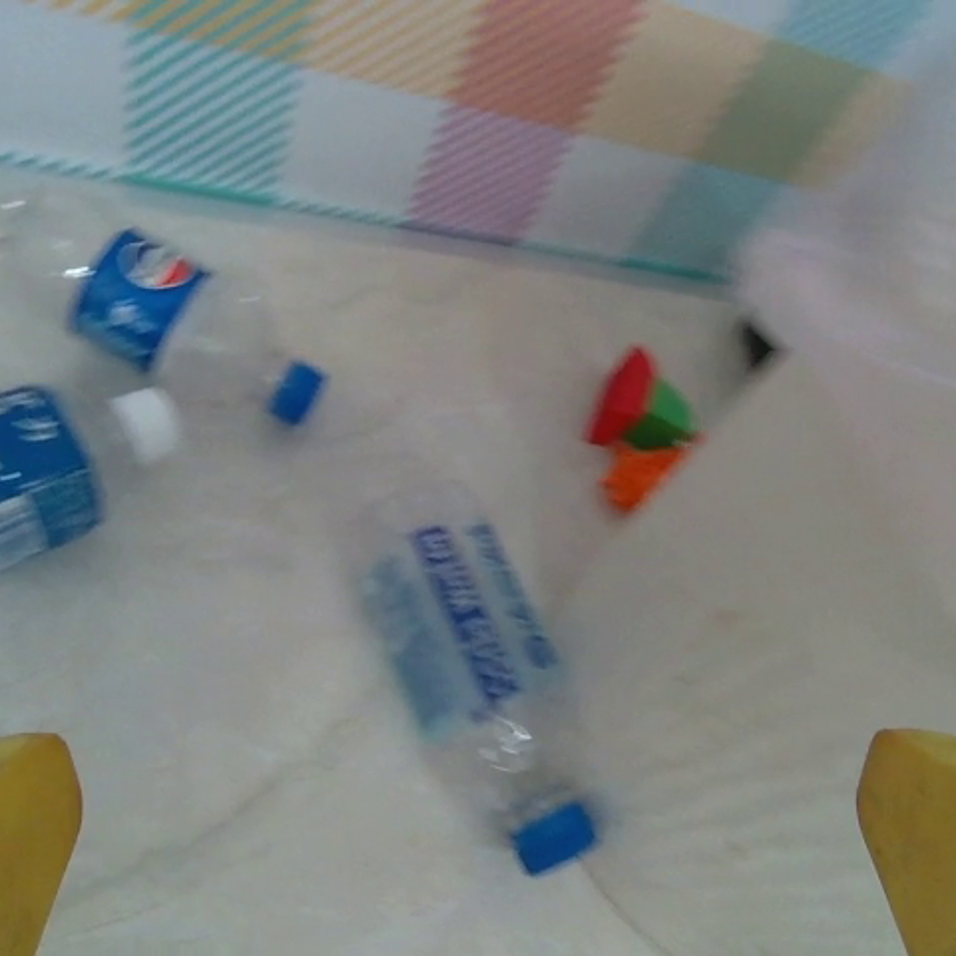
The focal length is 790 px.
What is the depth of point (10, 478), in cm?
27.5
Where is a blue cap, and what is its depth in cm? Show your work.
Location: (558, 837)
Edge pixels: (518, 857), (593, 819)
Apparent size = sqrt((593 - 518)^2 + (857 - 819)^2) = 84 px
Physical size: about 3.2 cm
Distance from the camera = focal length * physical size / apparent size = 790 * 3.2 / 84 = 30.1 cm
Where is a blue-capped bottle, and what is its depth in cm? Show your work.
Location: (190, 327)
Edge pixels: (121, 358), (191, 259)
Apparent size = sqrt((191 - 121)^2 + (358 - 259)^2) = 121 px
Physical size: about 5.5 cm
Distance from the camera = focal length * physical size / apparent size = 790 * 5.5 / 121 = 35.9 cm
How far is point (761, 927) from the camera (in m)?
0.26
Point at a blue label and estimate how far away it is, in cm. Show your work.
Location: (142, 283)
Edge pixels: (103, 347), (167, 247)
Apparent size = sqrt((167 - 103)^2 + (347 - 247)^2) = 119 px
Physical size: about 5.4 cm
Distance from the camera = focal length * physical size / apparent size = 790 * 5.4 / 119 = 35.8 cm
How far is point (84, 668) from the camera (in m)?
0.31
